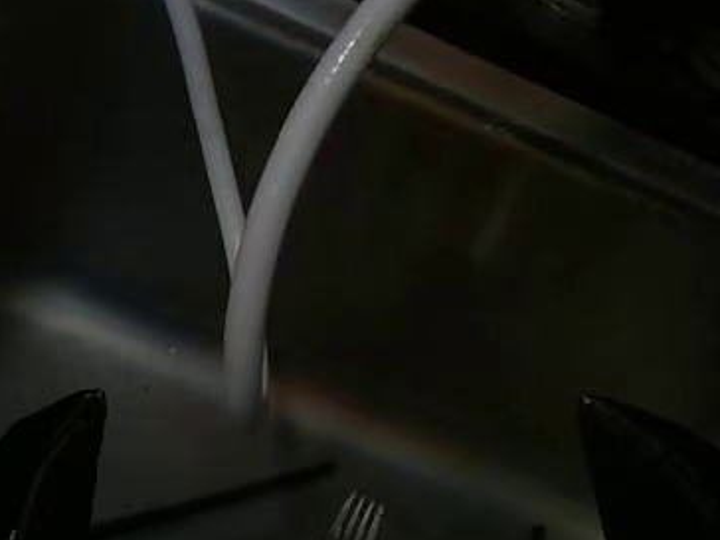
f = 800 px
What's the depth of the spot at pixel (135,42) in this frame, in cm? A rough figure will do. Maybe 32 cm.
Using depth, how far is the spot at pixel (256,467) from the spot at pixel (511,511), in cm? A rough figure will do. The distance is about 15 cm.
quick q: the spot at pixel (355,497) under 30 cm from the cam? No.
